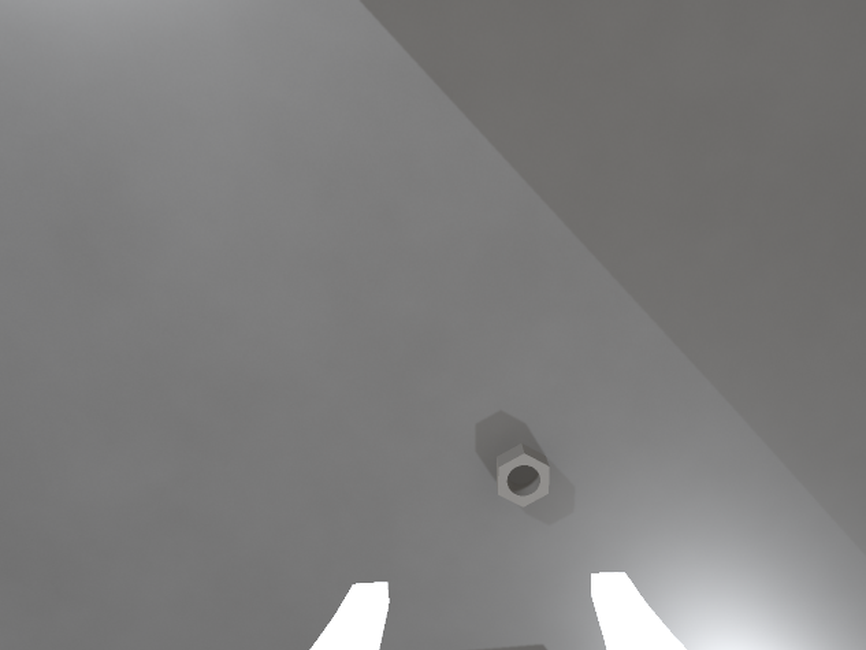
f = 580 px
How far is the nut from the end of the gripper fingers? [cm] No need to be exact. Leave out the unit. 11
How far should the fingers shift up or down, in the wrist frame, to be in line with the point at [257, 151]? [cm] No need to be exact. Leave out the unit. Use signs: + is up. 9
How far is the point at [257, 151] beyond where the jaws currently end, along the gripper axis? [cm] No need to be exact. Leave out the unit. 11
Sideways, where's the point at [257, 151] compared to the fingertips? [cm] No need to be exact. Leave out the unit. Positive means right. -7
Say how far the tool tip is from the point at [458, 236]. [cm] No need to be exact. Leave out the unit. 13
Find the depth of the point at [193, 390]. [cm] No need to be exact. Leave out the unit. 21
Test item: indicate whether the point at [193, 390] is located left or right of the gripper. left
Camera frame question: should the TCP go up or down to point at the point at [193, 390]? up
